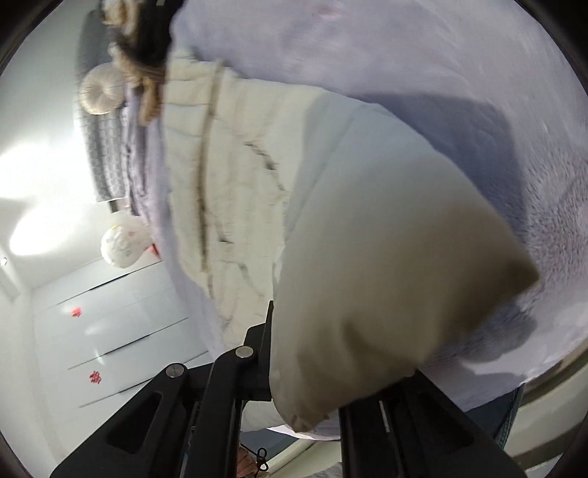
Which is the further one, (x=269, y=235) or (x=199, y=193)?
(x=199, y=193)

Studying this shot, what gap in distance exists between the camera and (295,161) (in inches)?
5.23

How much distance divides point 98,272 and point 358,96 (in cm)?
279.1

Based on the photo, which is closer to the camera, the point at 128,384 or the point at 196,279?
the point at 196,279

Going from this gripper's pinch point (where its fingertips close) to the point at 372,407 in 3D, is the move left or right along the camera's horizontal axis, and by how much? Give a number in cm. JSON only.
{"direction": "right", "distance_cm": 2.3}

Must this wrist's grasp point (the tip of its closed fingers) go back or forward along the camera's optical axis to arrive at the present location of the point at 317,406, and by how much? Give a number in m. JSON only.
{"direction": "back", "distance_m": 0.073}

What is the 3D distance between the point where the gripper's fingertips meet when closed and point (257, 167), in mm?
113

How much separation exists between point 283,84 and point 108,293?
99.77 inches

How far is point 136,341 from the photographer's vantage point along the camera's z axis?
158.6cm

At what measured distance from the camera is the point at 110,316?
5.325 ft

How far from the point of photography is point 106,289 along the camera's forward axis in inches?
69.91

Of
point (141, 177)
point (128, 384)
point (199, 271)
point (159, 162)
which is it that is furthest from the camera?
point (128, 384)

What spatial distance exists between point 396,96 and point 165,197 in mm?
710

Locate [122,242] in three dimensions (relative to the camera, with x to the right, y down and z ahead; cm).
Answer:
(-166.3, -8.2, 182.1)

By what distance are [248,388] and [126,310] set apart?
2351 mm

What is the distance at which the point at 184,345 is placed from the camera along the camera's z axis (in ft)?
5.705

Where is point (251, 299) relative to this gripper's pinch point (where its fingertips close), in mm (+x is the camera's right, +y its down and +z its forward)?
(-45, 21, 128)

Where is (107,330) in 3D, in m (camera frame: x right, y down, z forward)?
(-1.714, 0.753, 1.516)

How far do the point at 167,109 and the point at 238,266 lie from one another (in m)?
0.271

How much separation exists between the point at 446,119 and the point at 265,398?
14.0cm

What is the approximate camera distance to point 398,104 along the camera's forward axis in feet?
0.295

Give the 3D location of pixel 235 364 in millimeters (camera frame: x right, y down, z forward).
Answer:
(-20, 41, 73)

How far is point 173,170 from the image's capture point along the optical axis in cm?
30.9

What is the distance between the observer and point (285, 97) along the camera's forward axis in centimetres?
13.0

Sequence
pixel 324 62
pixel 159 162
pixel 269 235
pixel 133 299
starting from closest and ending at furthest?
pixel 324 62 < pixel 269 235 < pixel 159 162 < pixel 133 299

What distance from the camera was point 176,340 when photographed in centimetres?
174.2

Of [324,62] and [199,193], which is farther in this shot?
[199,193]
